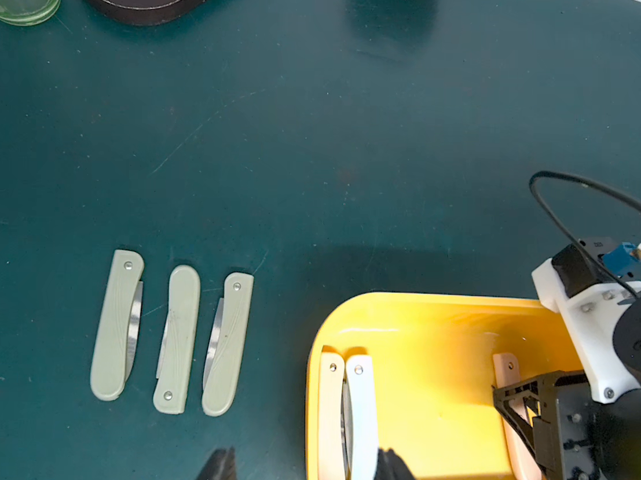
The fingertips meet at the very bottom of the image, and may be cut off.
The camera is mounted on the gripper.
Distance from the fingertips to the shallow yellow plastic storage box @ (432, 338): 251 mm.
